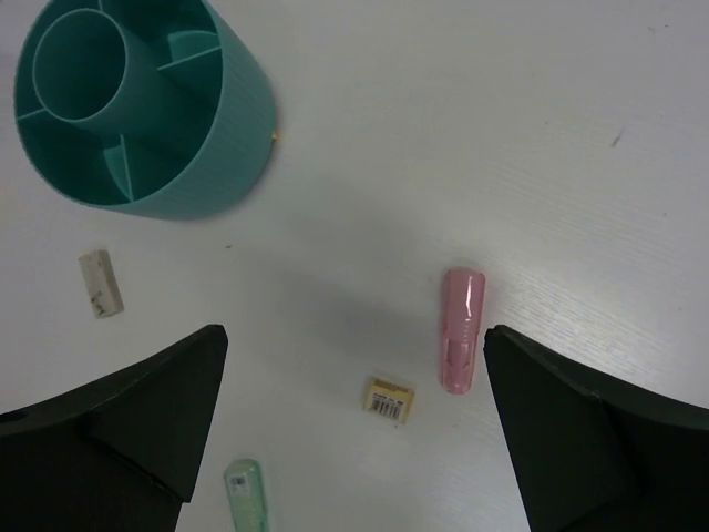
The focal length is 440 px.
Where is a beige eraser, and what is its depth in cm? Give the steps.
Location: (100, 284)
Edges: (92, 252), (110, 316)
Size in the image = sqrt((110 - 92)**2 + (316 - 252)**2) = 66 px
Real size ~ 5.6 cm
Distance from the camera = focal length * real size / size in the image = 440 * 5.6 / 66 = 37.3 cm
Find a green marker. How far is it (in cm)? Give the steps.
Location: (246, 499)
Edges: (228, 499), (264, 493)
Size in the image = sqrt((264 - 228)**2 + (499 - 493)**2) = 36 px
Real size ~ 2.7 cm
Distance from the camera = focal length * real size / size in the image = 440 * 2.7 / 36 = 33.0 cm
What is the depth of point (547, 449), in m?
0.10
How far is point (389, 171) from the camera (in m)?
0.32
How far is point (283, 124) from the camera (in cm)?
33.4
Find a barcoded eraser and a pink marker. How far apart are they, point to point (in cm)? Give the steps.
Barcoded eraser: pixel (390, 399), depth ~ 30.3 cm
Pink marker: pixel (462, 329), depth ~ 29.3 cm
Gap across the image ~ 6.9 cm
Depth gap = 30.3 - 29.3 = 1.0 cm
Total distance = sqrt(gap across the image**2 + depth gap**2) = sqrt(6.9**2 + 1.0**2) = 7.0 cm
